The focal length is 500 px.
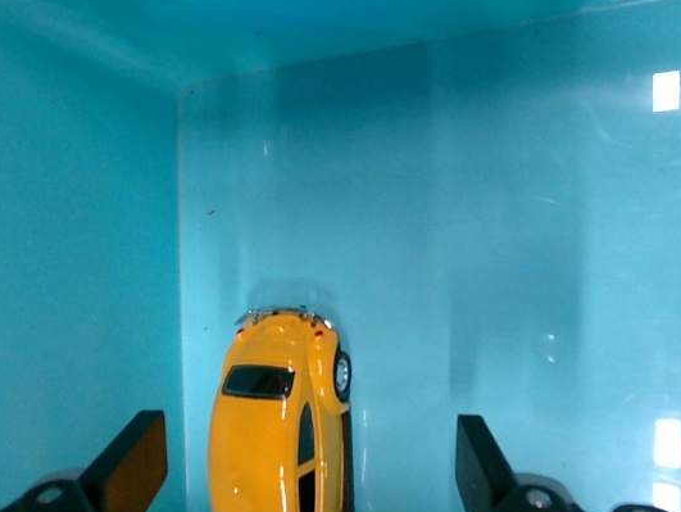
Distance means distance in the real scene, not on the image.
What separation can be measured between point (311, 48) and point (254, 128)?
0.04 metres

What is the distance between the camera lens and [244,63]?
197 millimetres

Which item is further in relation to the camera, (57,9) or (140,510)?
(57,9)

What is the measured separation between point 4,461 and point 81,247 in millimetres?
69

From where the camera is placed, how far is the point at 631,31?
0.15 m

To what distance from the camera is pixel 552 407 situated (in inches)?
6.36

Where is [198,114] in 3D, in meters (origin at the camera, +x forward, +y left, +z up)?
(0.213, 0.061, 0.061)

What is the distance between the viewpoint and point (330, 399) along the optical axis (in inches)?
7.01

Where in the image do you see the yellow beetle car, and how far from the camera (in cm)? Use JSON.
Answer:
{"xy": [275, 448], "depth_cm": 16.2}

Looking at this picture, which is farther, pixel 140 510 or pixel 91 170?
pixel 91 170

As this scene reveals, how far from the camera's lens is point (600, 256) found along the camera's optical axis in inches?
6.11

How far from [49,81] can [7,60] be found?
1.4 centimetres

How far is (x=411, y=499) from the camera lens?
0.602 feet

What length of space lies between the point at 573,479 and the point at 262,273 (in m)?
0.13

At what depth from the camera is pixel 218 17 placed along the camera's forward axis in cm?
16.4

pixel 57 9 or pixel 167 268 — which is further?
pixel 167 268

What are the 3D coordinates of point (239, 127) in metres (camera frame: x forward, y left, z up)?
(0.206, 0.042, 0.053)

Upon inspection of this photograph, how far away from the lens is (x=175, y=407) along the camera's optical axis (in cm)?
21.1
